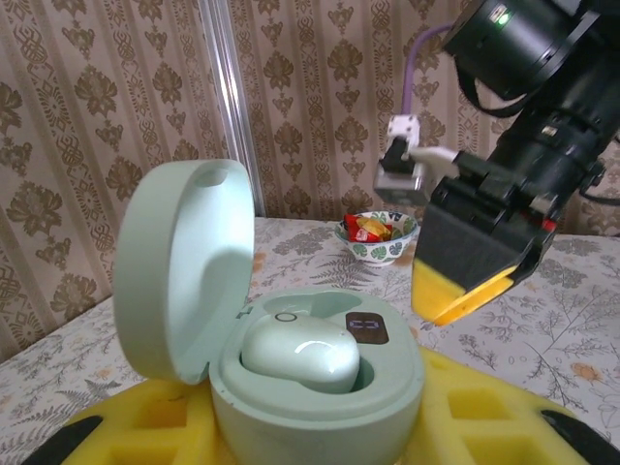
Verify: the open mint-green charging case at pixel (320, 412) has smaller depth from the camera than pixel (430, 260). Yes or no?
Yes.
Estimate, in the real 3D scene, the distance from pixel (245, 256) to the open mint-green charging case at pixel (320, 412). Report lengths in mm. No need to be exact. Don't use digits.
Fifty-seven millimetres.
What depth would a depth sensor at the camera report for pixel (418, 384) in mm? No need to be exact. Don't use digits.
Sixty-two millimetres.
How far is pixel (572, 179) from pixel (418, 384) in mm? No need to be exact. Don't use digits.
Two hundred twenty-four millimetres.
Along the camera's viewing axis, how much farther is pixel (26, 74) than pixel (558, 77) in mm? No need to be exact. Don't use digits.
Two hundred forty-one millimetres.
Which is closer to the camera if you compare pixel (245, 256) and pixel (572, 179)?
Pixel (245, 256).
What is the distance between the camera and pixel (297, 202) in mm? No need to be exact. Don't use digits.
Eight hundred forty-nine millimetres.
